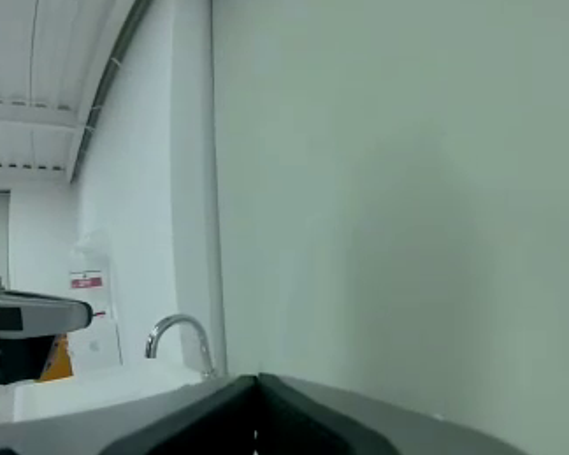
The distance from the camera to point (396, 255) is 49.1 centimetres.
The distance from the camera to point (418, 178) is 46.7 centimetres.
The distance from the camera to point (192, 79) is 90.9 centimetres.
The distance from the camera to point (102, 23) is 134.9 centimetres.
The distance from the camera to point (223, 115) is 89.7 centimetres.
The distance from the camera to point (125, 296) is 119.6 centimetres.
